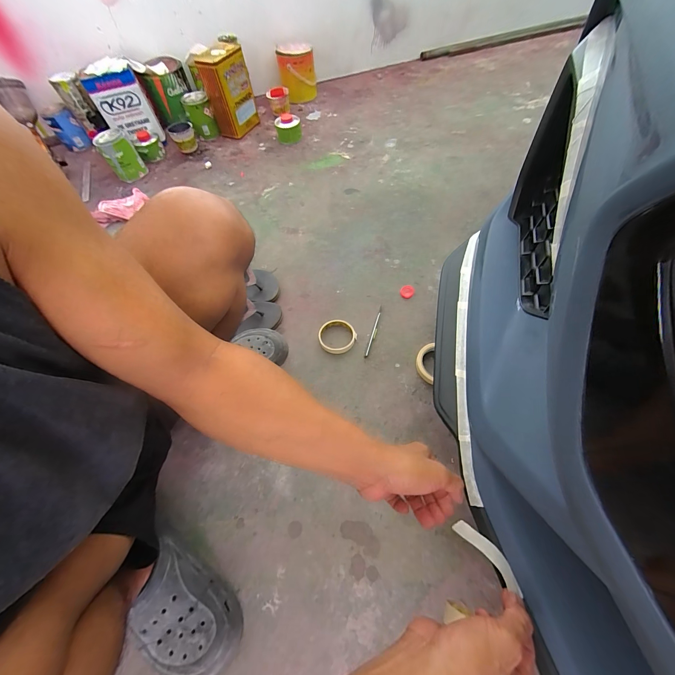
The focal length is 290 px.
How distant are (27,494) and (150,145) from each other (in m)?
1.370

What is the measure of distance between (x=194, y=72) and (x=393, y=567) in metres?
1.703

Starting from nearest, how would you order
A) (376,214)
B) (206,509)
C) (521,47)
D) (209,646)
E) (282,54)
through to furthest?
(209,646) → (206,509) → (376,214) → (282,54) → (521,47)

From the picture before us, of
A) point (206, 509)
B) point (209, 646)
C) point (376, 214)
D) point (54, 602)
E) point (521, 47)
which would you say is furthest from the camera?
point (521, 47)

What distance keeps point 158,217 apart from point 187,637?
565 millimetres

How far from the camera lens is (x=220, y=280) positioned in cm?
35.7

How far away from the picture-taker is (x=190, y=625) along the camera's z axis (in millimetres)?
418

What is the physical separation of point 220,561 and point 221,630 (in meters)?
0.099

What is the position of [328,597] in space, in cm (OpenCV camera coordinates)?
(-1.5, 41.3, 46.4)

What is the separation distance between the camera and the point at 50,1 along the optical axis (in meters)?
1.006

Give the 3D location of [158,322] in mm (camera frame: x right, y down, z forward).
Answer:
(-144, -12, 235)

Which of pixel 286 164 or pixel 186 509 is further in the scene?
pixel 286 164

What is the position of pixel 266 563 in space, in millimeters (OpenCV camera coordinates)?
(-119, 380, 492)

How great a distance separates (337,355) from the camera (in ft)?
2.212

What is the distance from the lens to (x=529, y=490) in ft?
0.862

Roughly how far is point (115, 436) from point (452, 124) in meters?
1.353

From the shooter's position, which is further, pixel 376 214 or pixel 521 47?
pixel 521 47

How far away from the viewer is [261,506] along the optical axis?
1.751 ft

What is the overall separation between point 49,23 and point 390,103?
1258mm

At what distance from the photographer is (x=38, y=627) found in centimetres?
21.8

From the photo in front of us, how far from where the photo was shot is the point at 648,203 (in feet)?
0.463

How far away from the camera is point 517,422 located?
31.2 centimetres
